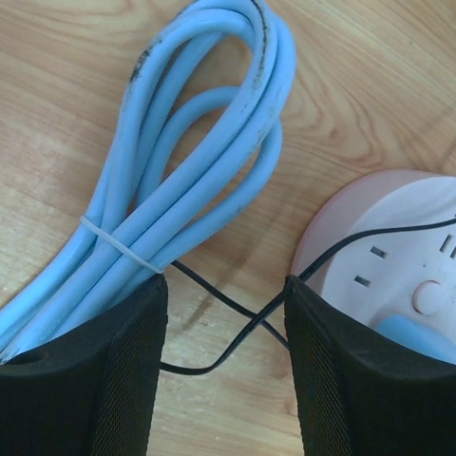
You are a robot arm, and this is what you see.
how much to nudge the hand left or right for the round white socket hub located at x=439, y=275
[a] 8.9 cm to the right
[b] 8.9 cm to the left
a
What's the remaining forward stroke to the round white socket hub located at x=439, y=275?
1.3 cm
